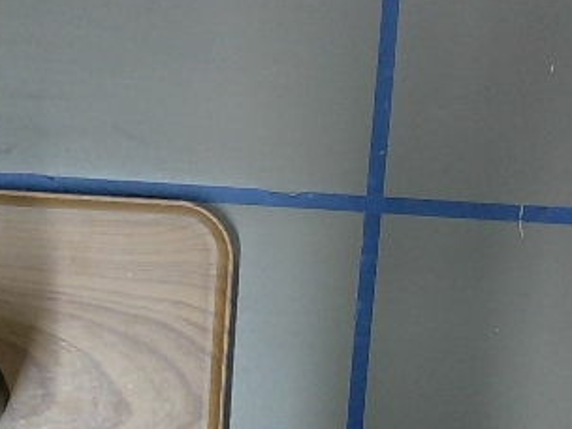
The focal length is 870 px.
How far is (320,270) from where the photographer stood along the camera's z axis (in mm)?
521

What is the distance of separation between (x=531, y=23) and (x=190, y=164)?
8.34 inches

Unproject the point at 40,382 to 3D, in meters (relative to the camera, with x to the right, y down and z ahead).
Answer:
(-0.149, 0.102, 0.515)

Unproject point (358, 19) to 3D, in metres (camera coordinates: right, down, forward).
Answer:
(0.041, -0.111, 0.516)

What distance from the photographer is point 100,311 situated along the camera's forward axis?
51.5cm

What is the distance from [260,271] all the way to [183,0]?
6.38 inches

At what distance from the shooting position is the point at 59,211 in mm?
513

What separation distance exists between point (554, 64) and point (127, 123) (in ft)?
0.819

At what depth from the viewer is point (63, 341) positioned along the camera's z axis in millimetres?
515

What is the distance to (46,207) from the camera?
512 millimetres

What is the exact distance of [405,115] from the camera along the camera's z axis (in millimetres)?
519

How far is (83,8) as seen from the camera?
1.675 ft

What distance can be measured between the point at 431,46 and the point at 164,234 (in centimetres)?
18.9

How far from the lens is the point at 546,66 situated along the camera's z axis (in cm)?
52.1

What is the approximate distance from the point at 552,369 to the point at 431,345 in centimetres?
7.5

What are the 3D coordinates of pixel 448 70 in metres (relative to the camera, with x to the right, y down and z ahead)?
(0.094, -0.082, 0.519)

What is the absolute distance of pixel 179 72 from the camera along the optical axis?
514mm

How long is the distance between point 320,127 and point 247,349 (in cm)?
13.9
